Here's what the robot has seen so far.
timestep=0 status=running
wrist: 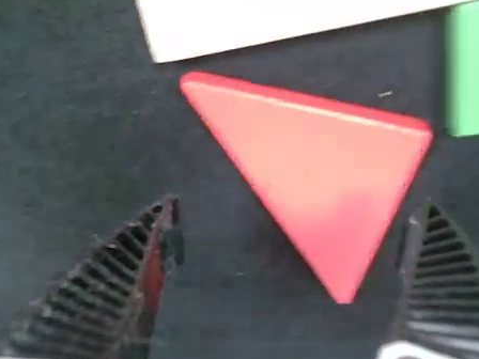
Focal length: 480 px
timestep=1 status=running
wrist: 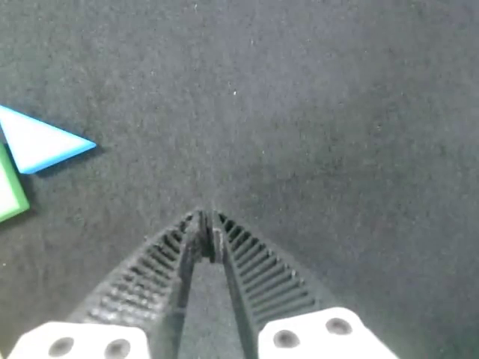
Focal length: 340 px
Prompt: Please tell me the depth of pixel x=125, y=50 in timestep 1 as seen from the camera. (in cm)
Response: about 16.8cm

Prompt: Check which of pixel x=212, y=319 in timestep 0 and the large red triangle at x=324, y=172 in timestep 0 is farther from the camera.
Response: pixel x=212, y=319 in timestep 0

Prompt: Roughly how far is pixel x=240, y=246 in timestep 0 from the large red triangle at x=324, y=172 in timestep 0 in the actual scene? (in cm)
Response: about 4.6cm

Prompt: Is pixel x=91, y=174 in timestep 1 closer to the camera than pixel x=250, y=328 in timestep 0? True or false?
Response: true

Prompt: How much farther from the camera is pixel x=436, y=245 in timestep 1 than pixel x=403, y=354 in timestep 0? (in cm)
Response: 7.6cm

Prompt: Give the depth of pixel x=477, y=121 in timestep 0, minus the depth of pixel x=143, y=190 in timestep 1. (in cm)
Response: -2.4cm

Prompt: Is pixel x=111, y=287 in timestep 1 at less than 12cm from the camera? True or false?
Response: true

